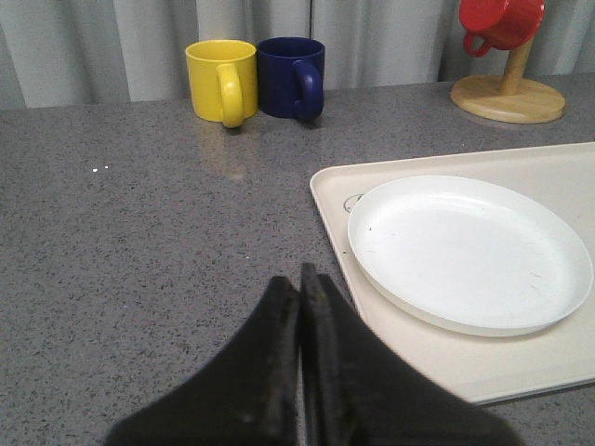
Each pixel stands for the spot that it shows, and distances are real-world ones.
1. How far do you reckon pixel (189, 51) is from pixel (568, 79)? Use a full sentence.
The distance separating pixel (189, 51) and pixel (568, 79) is roughly 57.5 cm.
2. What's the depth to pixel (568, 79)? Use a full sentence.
Looking through the camera, pixel (568, 79) is about 71.6 cm away.
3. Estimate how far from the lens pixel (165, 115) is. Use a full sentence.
From where the picture was taken, pixel (165, 115) is about 60.1 cm away.
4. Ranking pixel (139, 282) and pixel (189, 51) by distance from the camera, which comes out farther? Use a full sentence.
Checking pixel (139, 282) against pixel (189, 51), the farther from the camera turns out to be pixel (189, 51).
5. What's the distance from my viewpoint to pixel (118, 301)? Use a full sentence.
Along the camera's viewing axis, pixel (118, 301) is 33.7 cm out.
